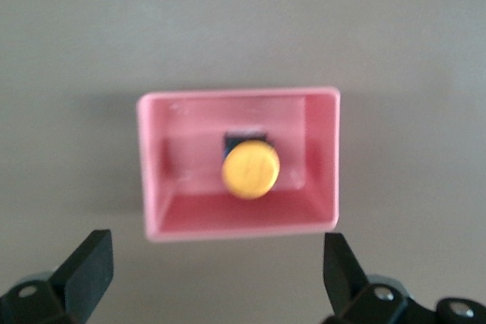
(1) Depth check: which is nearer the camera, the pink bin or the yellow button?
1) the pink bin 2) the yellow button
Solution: 2
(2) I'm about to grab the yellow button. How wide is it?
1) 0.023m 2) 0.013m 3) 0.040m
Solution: 3
